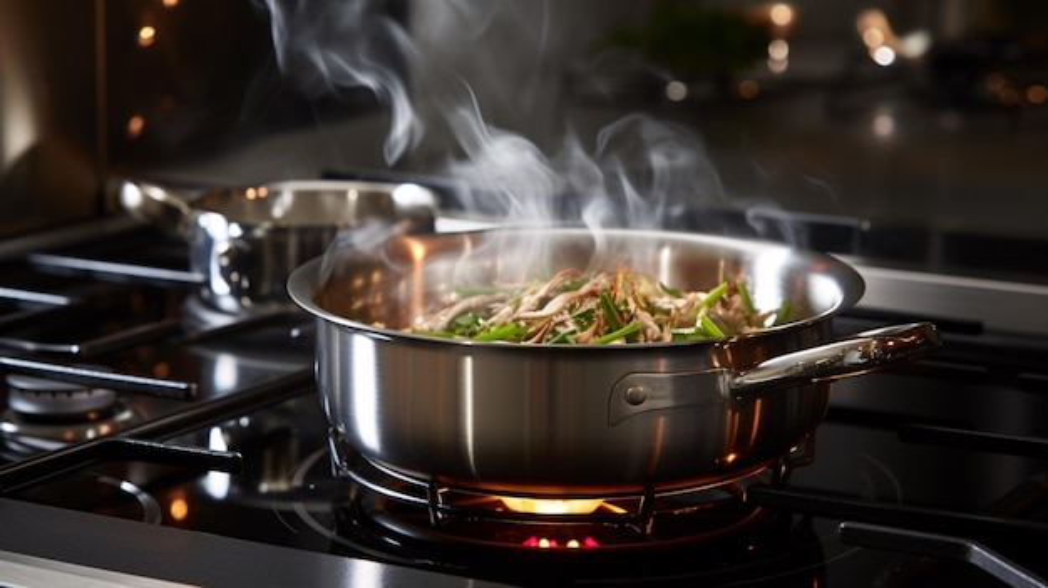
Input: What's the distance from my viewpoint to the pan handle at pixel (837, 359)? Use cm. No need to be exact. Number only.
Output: 113
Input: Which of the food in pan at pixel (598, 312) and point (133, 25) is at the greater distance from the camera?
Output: point (133, 25)
